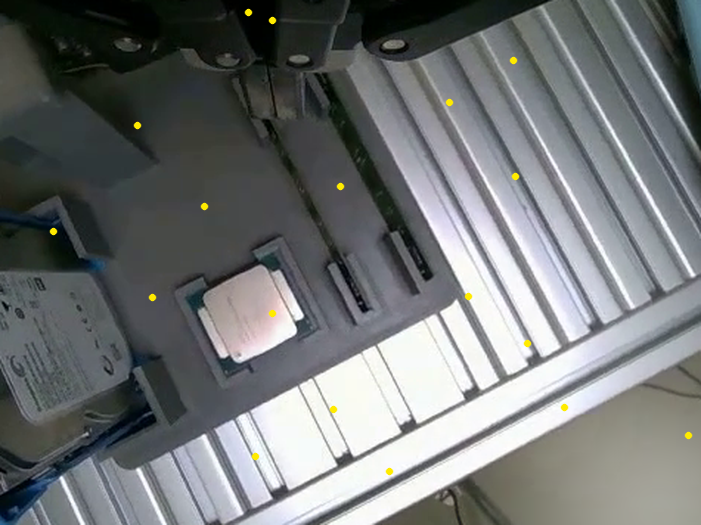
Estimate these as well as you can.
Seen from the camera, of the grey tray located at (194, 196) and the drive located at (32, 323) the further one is the grey tray.
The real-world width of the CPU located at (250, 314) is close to 4.8 cm.
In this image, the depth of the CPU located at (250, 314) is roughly 30.2 cm.
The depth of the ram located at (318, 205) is 32.1 cm.
